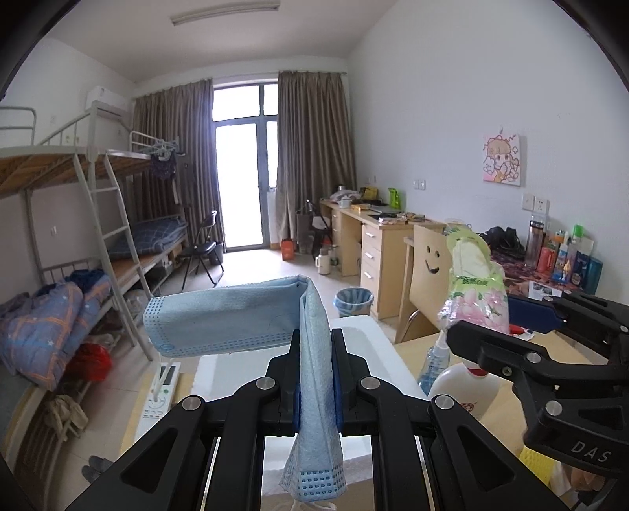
Question: Need depth of pixel <127, 179> from the camera.
Answer: ~2.57 metres.

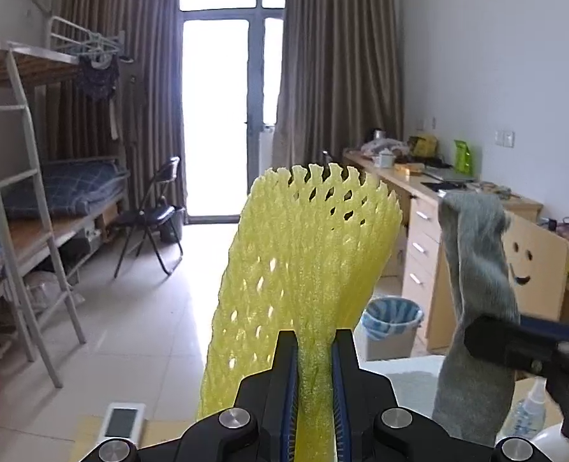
Question: Need depth of pixel <299, 138> from the camera.
Answer: ~3.39 metres.

